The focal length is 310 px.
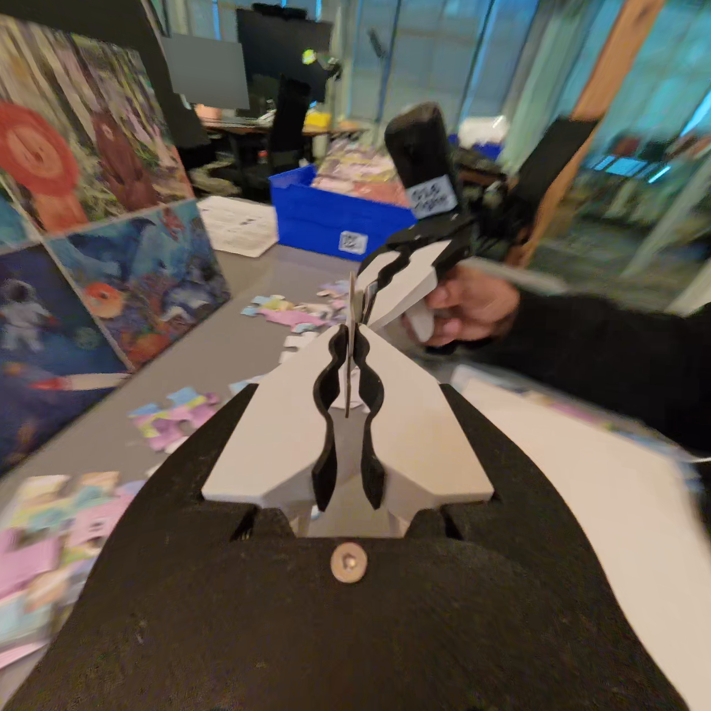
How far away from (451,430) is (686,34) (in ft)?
21.55

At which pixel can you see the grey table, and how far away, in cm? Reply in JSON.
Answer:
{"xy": [226, 353], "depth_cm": 29.7}

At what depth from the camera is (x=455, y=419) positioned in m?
0.08

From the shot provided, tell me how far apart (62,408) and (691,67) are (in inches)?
262.42

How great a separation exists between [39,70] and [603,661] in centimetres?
35.2

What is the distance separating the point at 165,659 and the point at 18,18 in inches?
14.78

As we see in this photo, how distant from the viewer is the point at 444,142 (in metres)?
0.23

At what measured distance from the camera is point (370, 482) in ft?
0.26

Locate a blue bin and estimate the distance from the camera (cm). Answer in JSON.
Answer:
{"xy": [329, 219], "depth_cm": 48.8}

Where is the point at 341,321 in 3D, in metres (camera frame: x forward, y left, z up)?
(0.369, 0.016, 0.042)

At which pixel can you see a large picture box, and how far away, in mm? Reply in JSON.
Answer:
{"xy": [69, 305], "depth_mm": 209}

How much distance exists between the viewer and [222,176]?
2064 mm

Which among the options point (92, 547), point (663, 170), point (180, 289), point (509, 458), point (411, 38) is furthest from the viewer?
point (411, 38)

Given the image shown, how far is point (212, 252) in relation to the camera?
1.106ft

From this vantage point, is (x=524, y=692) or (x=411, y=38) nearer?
(x=524, y=692)

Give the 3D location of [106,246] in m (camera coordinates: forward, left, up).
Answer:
(0.232, 0.190, 0.084)

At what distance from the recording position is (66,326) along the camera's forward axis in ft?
0.68

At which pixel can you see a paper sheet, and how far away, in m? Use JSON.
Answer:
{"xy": [242, 226], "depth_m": 0.572}

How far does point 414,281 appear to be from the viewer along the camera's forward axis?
0.20 meters

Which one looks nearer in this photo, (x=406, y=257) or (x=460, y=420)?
(x=460, y=420)

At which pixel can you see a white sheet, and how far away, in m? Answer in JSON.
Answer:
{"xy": [581, 483], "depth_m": 0.243}

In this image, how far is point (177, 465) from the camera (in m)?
0.07
